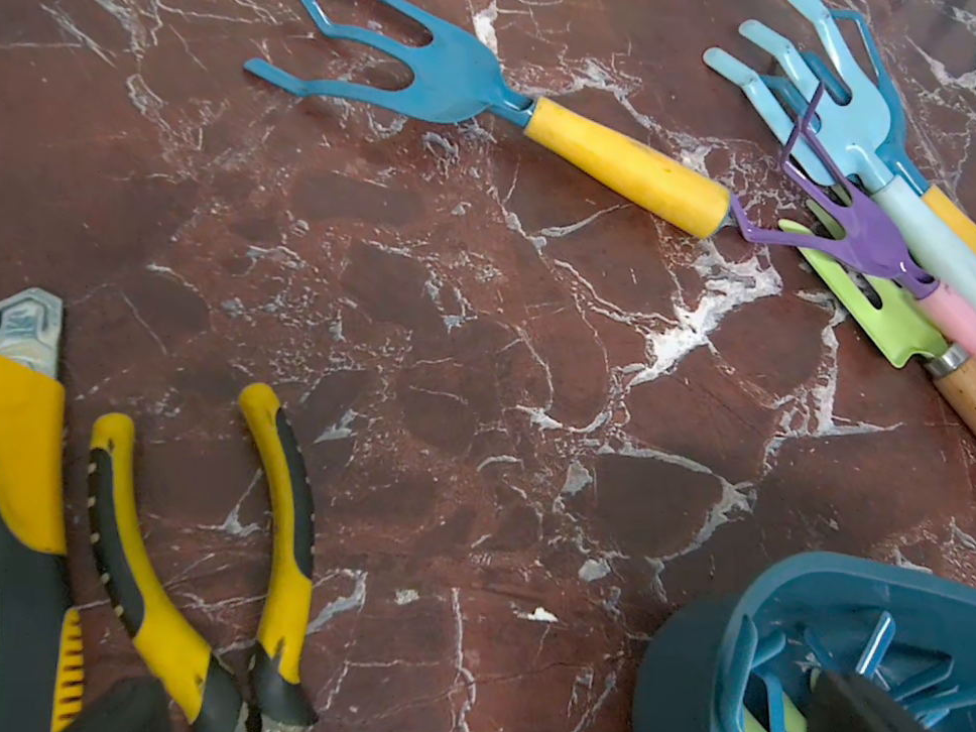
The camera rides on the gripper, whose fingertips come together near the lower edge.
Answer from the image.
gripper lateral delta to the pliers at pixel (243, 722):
Left: 6.8 cm
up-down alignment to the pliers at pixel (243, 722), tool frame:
Down: 9.0 cm
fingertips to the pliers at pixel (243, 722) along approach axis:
5.9 cm
